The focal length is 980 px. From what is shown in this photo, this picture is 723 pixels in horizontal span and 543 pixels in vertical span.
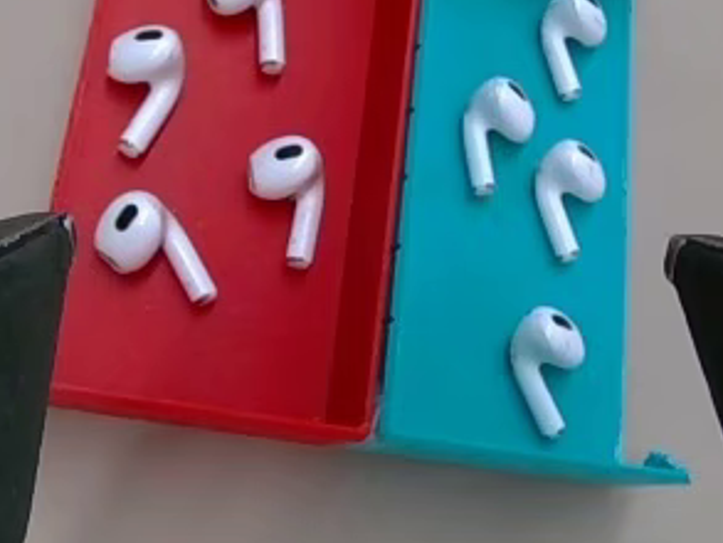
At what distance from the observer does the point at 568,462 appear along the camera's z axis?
0.712ft

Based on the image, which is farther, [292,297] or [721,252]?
[292,297]

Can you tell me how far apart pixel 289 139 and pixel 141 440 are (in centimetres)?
7.6

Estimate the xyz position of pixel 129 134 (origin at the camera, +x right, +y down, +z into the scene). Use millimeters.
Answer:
(-54, -32, 220)

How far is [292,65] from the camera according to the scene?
0.243 metres

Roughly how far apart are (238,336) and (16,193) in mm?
61

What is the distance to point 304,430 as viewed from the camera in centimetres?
19.5

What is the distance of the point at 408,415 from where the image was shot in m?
0.232

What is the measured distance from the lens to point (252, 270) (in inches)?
8.98

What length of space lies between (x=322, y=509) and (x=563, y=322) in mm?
74

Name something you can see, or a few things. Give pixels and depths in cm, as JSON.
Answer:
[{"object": "earbuds", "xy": [149, 65], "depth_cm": 22.0}]

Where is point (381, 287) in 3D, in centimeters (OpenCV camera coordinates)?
(0.4, 0.3, 20.7)

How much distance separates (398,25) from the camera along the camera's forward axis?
23.4 cm

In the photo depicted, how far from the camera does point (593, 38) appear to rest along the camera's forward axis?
266 mm

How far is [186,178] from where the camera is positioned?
22.8 cm

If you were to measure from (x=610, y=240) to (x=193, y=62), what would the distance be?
0.117 meters

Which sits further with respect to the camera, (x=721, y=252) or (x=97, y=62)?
(x=97, y=62)
